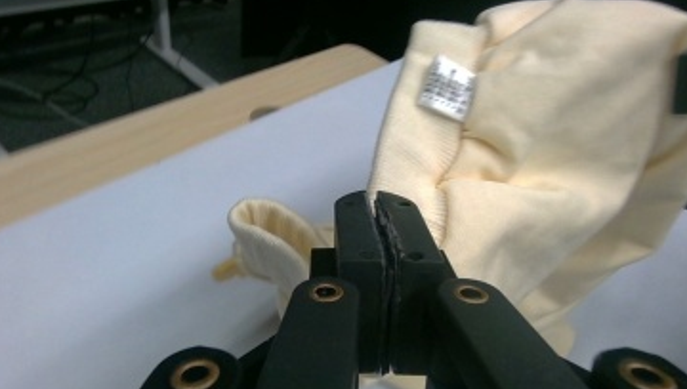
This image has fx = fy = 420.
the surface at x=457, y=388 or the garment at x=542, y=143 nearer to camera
surface at x=457, y=388
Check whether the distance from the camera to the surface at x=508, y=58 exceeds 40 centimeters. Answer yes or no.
no
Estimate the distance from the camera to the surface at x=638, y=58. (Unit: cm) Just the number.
15.9
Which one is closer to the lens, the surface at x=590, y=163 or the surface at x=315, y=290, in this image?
surface at x=315, y=290
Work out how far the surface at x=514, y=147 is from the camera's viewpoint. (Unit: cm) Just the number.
15.5
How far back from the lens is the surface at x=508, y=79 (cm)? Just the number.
15.5
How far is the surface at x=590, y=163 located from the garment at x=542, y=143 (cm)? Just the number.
2.2
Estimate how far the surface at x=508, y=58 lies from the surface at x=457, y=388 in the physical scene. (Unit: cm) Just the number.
13.6
